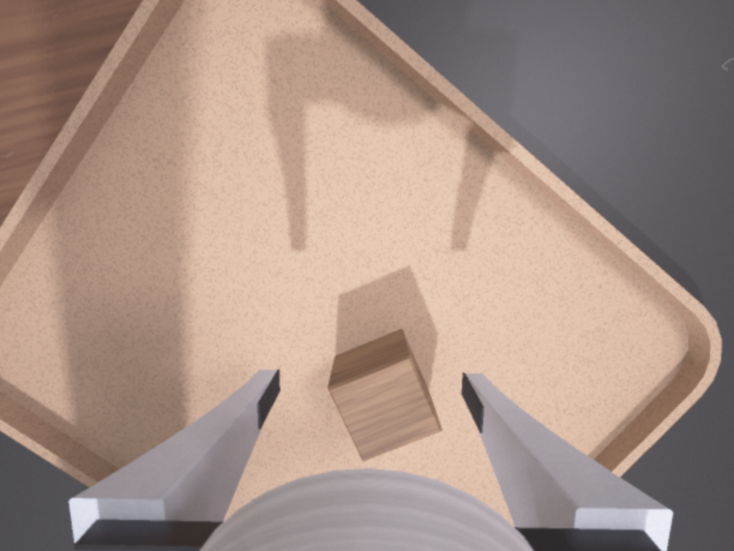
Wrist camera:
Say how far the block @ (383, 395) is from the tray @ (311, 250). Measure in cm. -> 7.9 cm
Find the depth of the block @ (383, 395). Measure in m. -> 0.162 m
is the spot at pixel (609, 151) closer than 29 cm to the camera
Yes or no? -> yes
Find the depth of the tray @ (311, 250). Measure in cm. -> 19.0 cm
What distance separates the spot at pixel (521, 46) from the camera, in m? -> 0.176 m
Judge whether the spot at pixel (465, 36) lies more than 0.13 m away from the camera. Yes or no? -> yes
